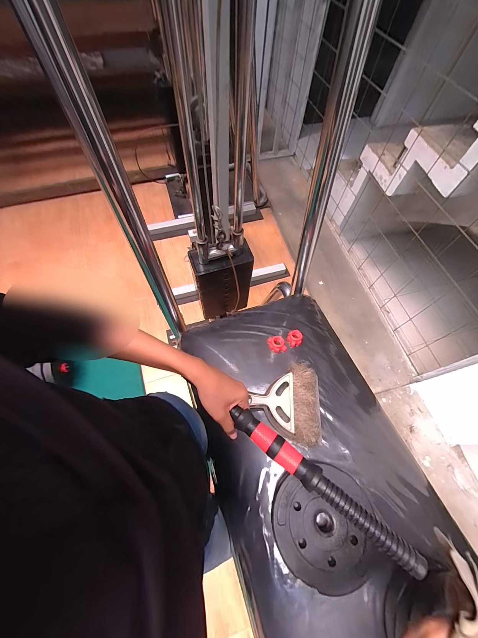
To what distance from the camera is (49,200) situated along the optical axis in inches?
67.83

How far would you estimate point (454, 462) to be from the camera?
41.55 inches

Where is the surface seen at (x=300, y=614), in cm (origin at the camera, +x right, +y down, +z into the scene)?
(10.9, 51.7, 43.0)

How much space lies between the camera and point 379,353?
1.305 meters

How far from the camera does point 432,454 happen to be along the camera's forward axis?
106.4 centimetres

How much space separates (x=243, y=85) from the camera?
94.4cm

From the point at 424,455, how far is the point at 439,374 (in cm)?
35.4

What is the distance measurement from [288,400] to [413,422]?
922mm

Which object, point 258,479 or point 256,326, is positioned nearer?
point 258,479

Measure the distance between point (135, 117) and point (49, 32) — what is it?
206.5 centimetres

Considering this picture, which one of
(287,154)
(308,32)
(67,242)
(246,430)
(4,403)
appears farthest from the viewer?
(287,154)

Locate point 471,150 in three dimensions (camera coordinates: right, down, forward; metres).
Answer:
(0.875, -0.632, 0.924)

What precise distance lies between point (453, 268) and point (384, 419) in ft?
5.916

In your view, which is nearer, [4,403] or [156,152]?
[4,403]

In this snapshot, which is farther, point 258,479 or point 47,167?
point 47,167

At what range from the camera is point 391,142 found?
1.275 m

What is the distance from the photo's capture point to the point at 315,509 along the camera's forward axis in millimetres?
468

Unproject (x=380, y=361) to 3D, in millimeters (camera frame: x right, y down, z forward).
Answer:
(741, 224, 1285)

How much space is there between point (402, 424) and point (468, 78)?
146.5 cm

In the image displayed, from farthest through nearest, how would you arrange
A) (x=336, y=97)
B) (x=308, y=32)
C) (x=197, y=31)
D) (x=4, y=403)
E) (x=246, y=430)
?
1. (x=308, y=32)
2. (x=197, y=31)
3. (x=336, y=97)
4. (x=246, y=430)
5. (x=4, y=403)

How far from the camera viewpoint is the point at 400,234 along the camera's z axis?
186.5cm

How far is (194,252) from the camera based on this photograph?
0.843m

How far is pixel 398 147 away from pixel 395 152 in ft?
0.081
